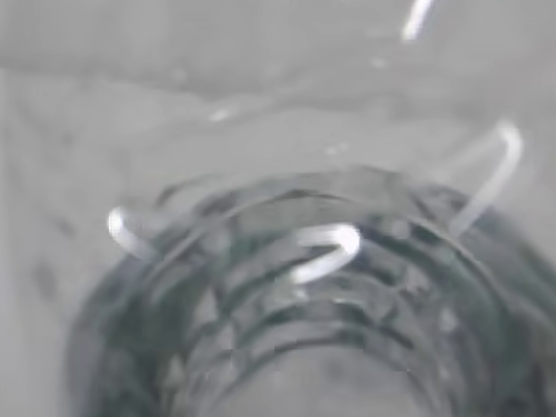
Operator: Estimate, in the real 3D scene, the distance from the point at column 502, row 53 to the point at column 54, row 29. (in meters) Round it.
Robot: Somewhere around 0.26 m.
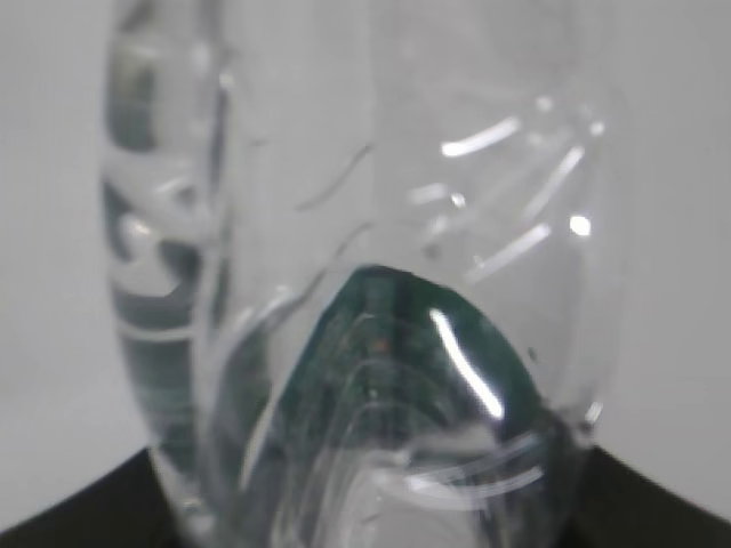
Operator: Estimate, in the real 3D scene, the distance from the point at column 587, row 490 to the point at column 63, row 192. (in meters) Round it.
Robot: Somewhere around 0.30 m.
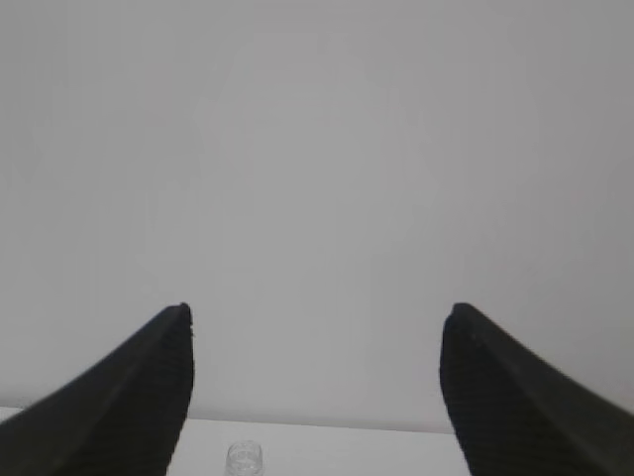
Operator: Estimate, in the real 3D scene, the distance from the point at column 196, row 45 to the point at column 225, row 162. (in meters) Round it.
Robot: Somewhere around 0.14 m.
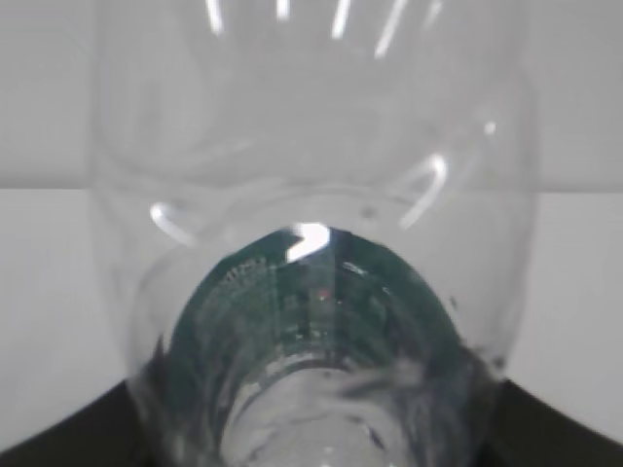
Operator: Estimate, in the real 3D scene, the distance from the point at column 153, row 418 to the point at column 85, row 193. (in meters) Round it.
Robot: Somewhere around 0.52 m.
